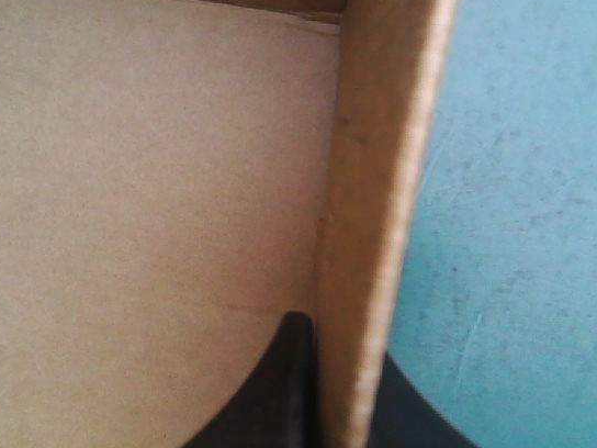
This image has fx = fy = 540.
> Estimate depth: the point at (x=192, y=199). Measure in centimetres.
Somewhere near 18.0 centimetres.
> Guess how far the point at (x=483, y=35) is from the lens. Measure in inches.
Somewhere near 7.4 inches.
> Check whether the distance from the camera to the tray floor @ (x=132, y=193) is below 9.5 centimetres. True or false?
False
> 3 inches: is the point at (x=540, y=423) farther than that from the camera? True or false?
True
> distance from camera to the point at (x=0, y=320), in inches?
7.3 inches.
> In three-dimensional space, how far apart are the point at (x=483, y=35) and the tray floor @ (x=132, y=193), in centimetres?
My estimate is 13.2 centimetres.
